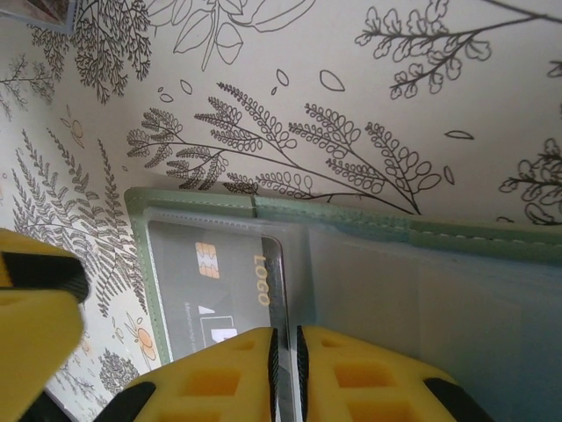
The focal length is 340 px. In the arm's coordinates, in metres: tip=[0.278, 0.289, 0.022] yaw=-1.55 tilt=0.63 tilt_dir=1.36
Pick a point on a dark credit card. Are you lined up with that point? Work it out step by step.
Dark credit card: pixel (220, 283)
Where the gripper would land, going straight down: (291, 338)
Offset right in the picture ≈ -0.026 m
Offset up in the picture ≈ 0.010 m
Picture right, in the arm's axes = (cos(yaw), sin(yaw)) = (cos(-1.55), sin(-1.55)) = (0.021, -1.000)
Picture up, in the arm's axes = (-sin(yaw), cos(yaw)) = (1.000, 0.021)
Move = offset right * picture right + offset up * picture up = -0.026 * (0.021, -1.000) + 0.010 * (1.000, 0.021) = (0.009, 0.026) m
Target = tip + move = (0.278, 0.289) + (0.009, 0.026) = (0.287, 0.315) m
Distance to move = sqrt(0.009^2 + 0.026^2) = 0.028 m
Lined up (within 0.02 m)? 0.028 >= 0.02, so no
